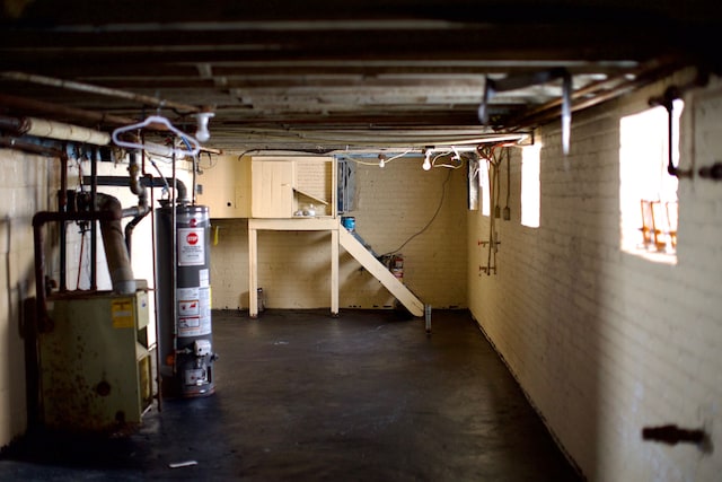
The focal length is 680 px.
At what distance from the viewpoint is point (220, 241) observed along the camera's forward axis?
34.3 feet

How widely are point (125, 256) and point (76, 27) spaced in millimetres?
2883

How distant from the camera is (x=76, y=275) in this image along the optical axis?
5867 mm

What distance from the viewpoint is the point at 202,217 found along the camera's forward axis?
606 centimetres

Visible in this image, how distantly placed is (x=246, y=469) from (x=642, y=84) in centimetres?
327

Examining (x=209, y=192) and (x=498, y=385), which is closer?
(x=498, y=385)

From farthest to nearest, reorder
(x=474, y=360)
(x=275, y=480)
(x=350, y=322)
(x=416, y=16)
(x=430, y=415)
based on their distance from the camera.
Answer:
1. (x=350, y=322)
2. (x=474, y=360)
3. (x=430, y=415)
4. (x=275, y=480)
5. (x=416, y=16)

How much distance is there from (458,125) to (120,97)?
8.72 feet

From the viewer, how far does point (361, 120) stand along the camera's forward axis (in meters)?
5.12

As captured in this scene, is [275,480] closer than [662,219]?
No

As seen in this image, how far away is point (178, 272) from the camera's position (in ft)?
19.7

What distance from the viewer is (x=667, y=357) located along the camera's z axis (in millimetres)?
3033

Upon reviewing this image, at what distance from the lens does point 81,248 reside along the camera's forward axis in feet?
18.5

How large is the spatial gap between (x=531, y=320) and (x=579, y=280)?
1436 millimetres

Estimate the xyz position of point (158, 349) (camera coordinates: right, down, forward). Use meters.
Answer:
(-1.61, 0.86, 5.39)

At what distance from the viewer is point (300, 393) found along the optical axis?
611 centimetres

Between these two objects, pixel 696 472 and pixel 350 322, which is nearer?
pixel 696 472

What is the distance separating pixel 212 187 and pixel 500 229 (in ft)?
13.9

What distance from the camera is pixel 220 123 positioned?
17.4ft

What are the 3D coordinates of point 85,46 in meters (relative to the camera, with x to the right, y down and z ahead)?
(-1.12, -0.79, 2.76)

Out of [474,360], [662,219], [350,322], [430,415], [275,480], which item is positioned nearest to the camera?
[662,219]

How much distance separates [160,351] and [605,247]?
3.95m

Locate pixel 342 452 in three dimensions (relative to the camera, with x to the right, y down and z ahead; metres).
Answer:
(-0.13, 1.46, 4.71)
